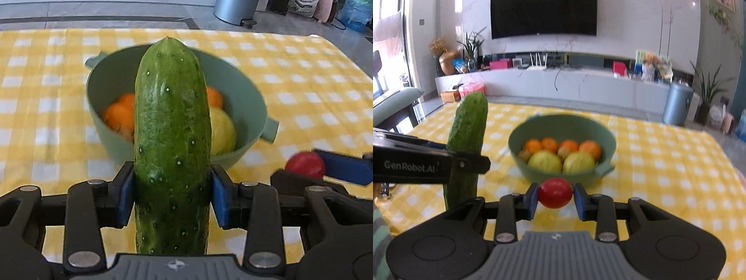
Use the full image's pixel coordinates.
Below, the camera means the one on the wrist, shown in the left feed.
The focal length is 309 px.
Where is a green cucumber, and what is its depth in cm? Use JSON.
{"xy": [173, 135], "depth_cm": 12.3}
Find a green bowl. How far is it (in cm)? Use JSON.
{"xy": [251, 106], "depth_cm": 35.2}
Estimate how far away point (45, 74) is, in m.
0.428
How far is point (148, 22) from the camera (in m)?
1.550
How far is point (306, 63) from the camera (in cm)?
60.9
